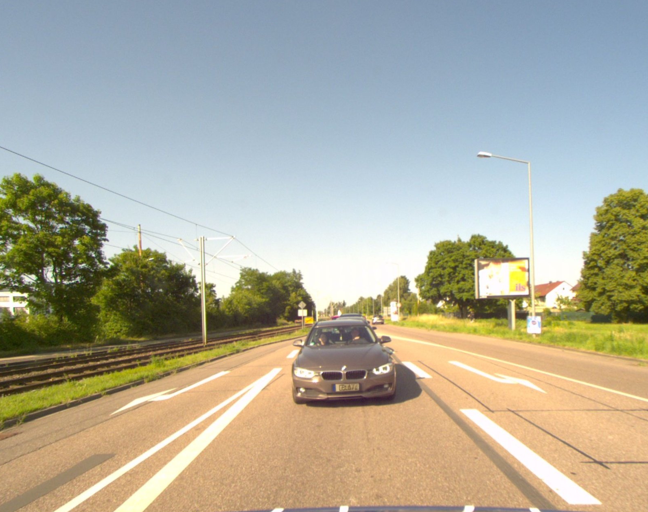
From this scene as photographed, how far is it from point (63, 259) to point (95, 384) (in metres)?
22.5

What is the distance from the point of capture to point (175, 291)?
42200 mm

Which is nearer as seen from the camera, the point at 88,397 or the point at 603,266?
the point at 88,397

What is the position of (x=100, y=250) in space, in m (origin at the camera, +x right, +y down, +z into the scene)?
(-16.10, -0.12, 28.44)

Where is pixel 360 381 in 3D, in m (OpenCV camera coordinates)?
(0.60, 2.03, 5.71)

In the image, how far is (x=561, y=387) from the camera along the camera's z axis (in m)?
7.37

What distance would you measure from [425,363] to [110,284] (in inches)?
1304

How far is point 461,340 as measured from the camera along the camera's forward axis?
2116 centimetres

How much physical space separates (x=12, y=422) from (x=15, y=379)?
26.2 feet

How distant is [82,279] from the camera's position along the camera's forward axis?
29514 millimetres

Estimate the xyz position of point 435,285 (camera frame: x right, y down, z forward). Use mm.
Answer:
(19685, 5231, 63687)

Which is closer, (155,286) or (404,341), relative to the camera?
(404,341)

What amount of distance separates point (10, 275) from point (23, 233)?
370cm

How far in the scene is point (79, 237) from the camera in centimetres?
2702

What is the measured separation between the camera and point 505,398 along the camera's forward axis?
6.62 m

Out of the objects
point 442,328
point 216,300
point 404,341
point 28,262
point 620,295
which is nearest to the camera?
point 404,341

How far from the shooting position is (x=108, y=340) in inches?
1227

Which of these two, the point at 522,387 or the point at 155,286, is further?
the point at 155,286

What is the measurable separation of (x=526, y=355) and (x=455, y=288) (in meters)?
47.0

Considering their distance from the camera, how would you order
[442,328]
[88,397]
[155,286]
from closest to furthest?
[88,397] → [442,328] → [155,286]

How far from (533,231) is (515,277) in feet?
22.8

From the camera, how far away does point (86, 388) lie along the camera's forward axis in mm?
9295

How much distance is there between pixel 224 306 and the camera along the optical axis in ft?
197
